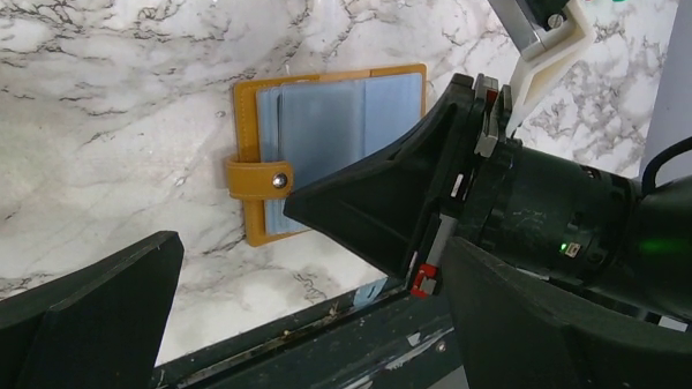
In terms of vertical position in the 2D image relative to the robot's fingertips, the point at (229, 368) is further down.
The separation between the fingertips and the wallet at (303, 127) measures 14.4 centimeters.
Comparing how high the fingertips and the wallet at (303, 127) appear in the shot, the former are lower.
